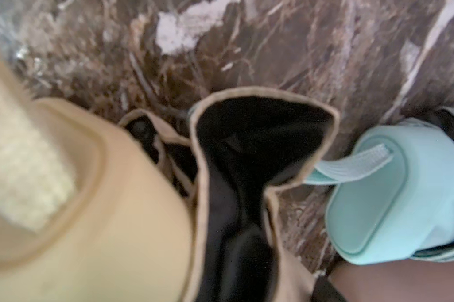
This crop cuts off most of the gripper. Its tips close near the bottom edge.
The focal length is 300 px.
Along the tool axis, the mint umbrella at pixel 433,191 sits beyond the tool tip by 1.6 cm.
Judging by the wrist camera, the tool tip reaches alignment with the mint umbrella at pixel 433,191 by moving up.
